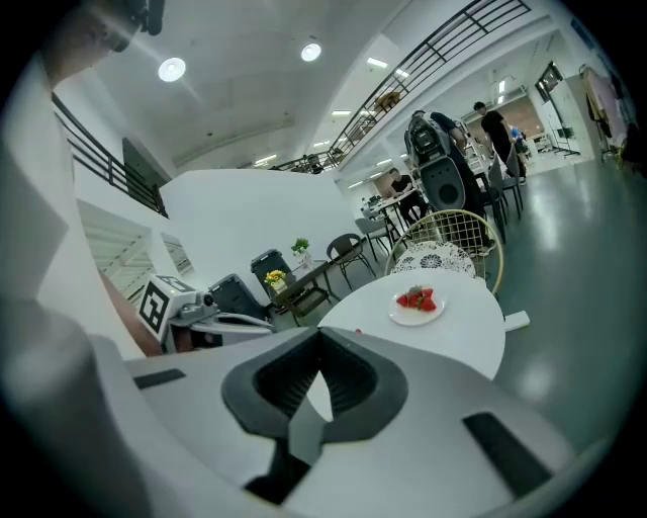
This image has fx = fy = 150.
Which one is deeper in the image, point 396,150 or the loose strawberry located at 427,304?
point 396,150
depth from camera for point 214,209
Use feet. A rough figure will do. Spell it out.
nine feet
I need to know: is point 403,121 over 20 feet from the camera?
nope
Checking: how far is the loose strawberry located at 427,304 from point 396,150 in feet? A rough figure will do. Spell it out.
sixteen feet
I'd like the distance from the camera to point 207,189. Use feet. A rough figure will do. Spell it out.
nine feet
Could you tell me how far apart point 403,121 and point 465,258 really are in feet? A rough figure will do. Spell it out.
fourteen feet
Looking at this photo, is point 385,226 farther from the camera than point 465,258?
yep
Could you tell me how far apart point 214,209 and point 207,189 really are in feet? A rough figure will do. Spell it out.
two feet
